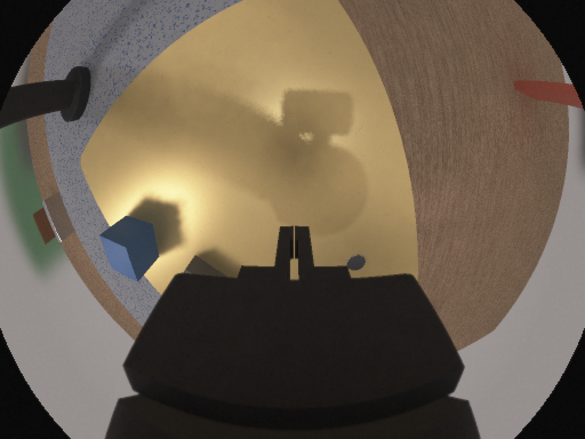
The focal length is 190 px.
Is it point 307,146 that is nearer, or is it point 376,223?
point 307,146

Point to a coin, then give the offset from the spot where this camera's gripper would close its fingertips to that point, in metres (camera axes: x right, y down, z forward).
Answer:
(355,262), offset (0.074, 0.042, 0.109)

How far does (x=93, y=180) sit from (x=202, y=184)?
0.220 m

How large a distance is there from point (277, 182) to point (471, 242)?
2.041 meters

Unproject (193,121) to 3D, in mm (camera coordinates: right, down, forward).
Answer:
(-96, -95, 154)

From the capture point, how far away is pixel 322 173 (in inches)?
6.85

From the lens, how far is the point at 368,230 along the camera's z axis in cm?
19.9

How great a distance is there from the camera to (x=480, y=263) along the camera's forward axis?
1.385 metres

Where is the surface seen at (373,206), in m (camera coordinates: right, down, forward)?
(0.082, -0.013, 0.186)

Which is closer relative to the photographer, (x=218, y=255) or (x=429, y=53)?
(x=218, y=255)

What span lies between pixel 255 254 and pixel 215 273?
64 millimetres

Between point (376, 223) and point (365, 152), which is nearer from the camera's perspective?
point (365, 152)

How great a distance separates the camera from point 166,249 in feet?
0.747

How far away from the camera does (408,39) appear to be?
65.8 centimetres

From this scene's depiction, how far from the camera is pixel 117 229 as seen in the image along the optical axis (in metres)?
0.178

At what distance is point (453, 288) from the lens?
1.544m

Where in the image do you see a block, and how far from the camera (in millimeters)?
(130, 247), 169 millimeters

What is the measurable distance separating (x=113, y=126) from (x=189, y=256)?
0.673ft

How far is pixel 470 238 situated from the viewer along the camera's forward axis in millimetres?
1251
